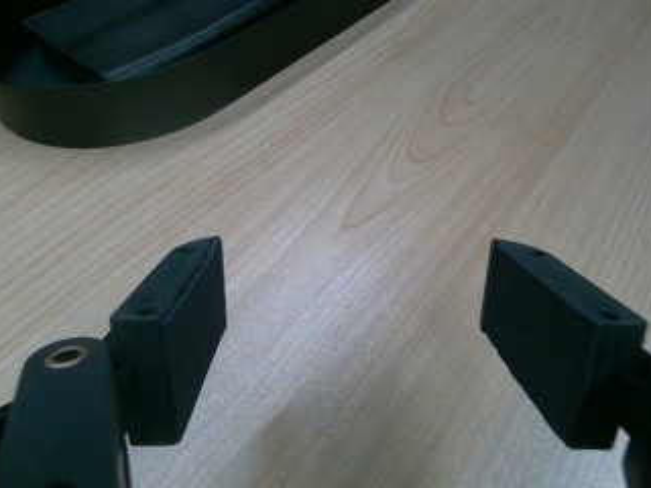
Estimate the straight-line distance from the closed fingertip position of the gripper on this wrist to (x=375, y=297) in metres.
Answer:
0.04

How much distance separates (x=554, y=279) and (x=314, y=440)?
0.244 ft

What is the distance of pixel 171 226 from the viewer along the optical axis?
168 millimetres

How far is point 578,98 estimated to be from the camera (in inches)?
8.28

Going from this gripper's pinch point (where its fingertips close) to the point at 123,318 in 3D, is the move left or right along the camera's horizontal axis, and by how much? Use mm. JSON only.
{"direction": "left", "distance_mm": 37}

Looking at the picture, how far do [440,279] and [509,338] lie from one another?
2.34 inches

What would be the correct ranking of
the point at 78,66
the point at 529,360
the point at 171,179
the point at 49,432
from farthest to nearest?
1. the point at 78,66
2. the point at 171,179
3. the point at 529,360
4. the point at 49,432

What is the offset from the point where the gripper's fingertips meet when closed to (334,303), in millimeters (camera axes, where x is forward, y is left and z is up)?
(31, 4, -12)

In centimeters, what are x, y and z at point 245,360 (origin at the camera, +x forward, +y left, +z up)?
(13.3, 2.4, -3.5)

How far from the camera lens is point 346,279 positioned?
151 millimetres

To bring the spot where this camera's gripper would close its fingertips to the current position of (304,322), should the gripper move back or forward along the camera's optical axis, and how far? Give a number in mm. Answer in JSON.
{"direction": "forward", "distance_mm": 27}

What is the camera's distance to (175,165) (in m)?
0.19

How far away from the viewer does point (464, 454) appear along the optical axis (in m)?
0.12

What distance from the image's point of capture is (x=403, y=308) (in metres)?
0.14

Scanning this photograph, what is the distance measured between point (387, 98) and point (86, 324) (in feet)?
0.54

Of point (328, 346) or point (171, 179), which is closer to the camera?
point (328, 346)

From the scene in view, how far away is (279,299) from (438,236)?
0.06m

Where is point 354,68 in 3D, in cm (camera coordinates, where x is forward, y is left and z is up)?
(23.5, -1.6, 9.4)

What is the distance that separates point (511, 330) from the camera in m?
0.09

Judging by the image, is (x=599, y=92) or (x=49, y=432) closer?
(x=49, y=432)

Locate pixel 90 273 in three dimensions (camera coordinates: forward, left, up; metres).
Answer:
(0.155, 0.084, -0.011)

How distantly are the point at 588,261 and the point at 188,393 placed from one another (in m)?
0.14

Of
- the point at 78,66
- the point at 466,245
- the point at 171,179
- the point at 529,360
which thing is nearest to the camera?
the point at 529,360

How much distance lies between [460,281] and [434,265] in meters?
0.01

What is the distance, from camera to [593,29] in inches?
9.84

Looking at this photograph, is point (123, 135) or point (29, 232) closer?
point (29, 232)

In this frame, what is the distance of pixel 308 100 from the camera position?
21.8 cm
